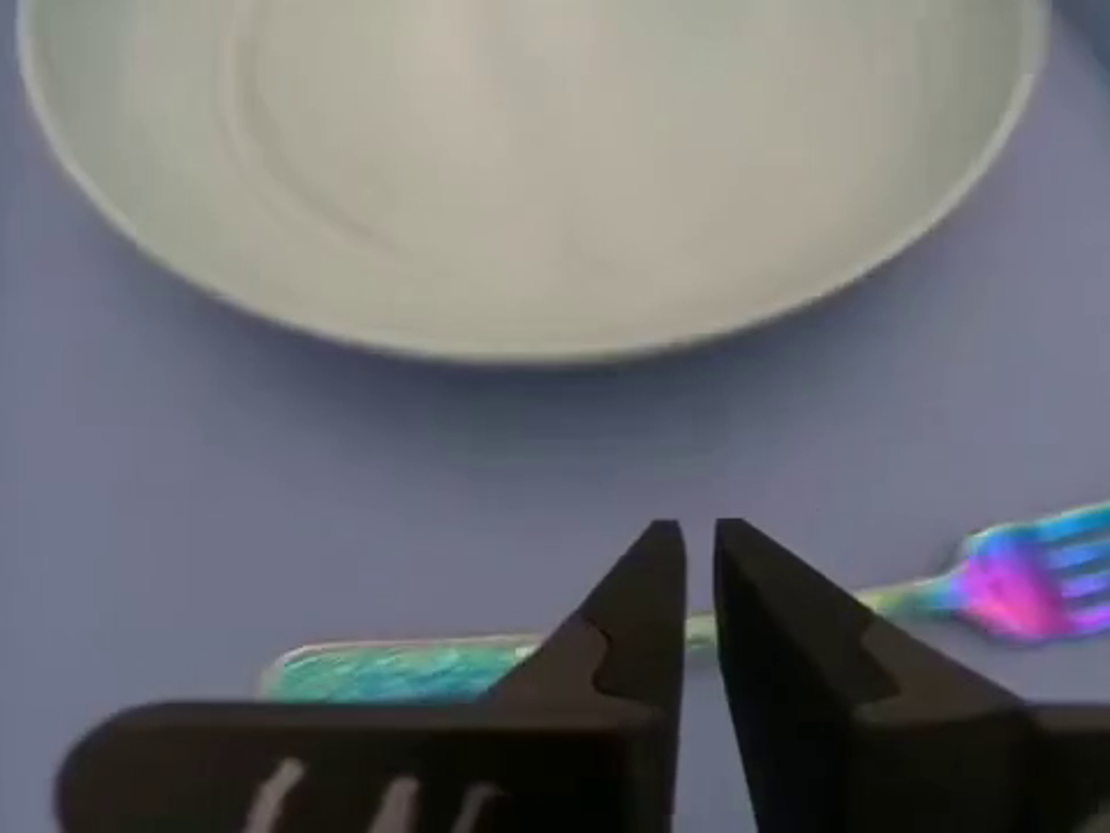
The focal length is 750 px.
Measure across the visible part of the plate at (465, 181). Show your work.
True span ≈ 18.6 cm
Edge pixels: (77, 181), (974, 181)
Apparent span = 974 - 77 = 897 px
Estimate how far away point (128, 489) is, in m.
0.158
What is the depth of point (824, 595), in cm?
7.8
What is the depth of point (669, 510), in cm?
16.0
